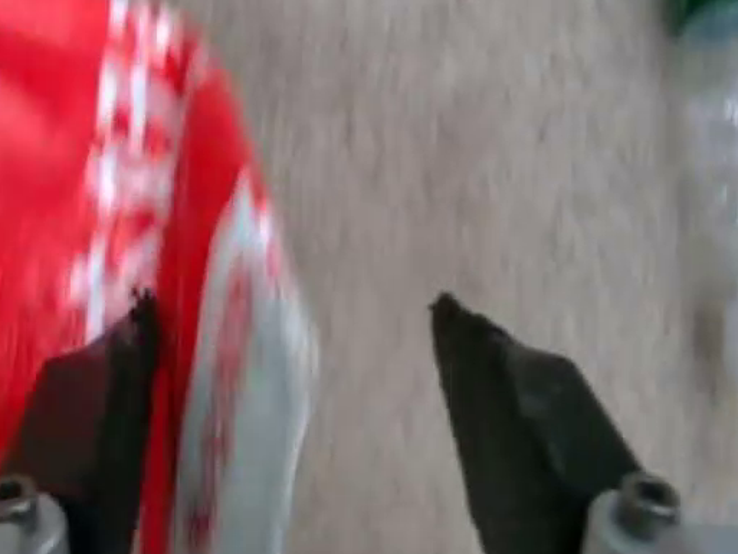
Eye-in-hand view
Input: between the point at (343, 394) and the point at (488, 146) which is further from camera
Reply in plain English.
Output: It would be the point at (488, 146).
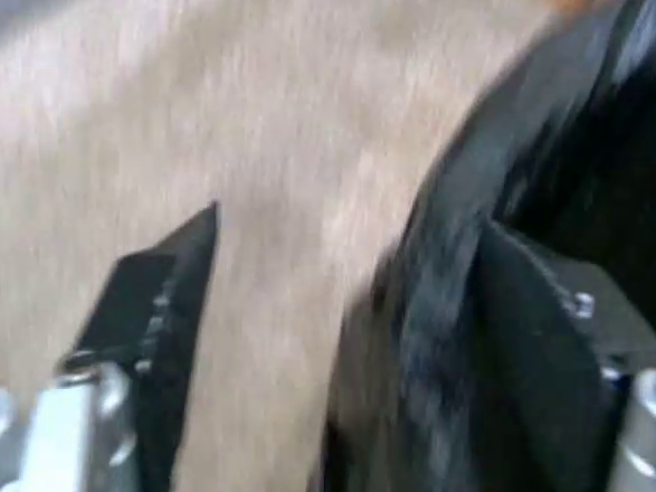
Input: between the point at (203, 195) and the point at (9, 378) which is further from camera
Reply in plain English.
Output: It would be the point at (203, 195).
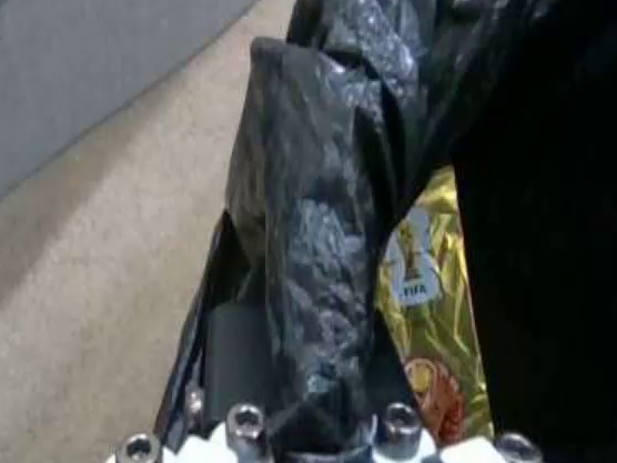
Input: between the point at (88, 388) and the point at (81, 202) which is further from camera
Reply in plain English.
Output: It would be the point at (81, 202).
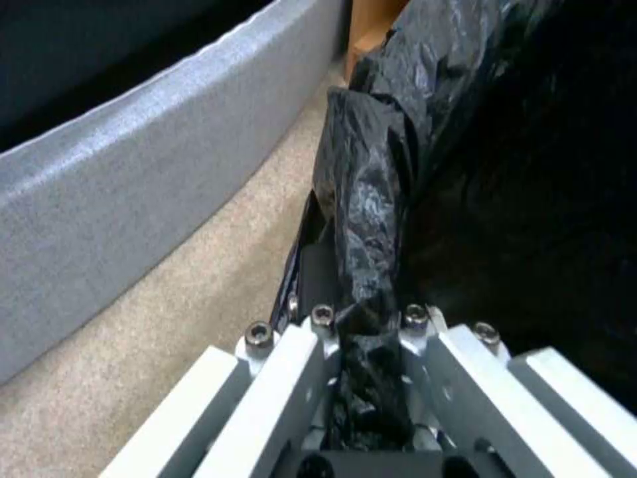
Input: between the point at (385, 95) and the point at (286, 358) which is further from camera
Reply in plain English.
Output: It would be the point at (385, 95).
